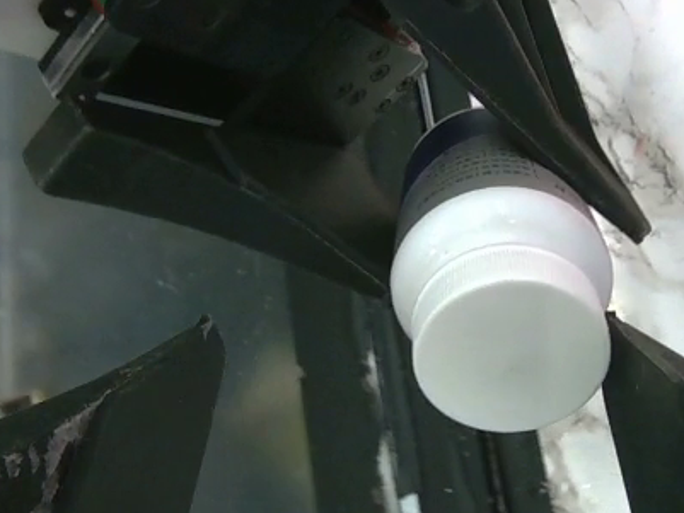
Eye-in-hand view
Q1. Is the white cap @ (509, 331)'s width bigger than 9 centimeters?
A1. No

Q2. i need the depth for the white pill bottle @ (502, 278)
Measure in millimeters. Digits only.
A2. 122

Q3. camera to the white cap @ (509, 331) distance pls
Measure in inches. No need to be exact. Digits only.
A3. 5

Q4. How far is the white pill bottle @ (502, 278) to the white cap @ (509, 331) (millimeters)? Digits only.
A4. 11

